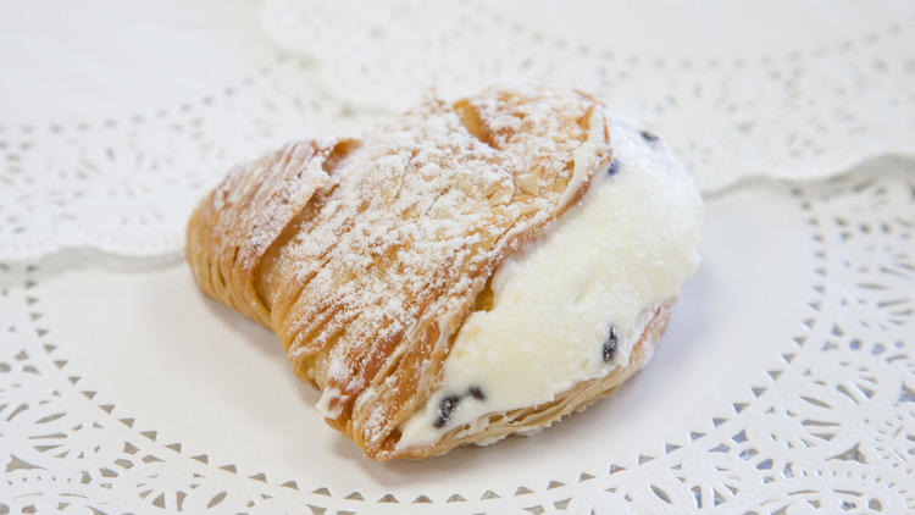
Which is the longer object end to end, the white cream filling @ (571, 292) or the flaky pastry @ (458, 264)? flaky pastry
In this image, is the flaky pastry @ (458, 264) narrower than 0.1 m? yes
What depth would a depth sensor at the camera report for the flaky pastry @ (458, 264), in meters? 0.276
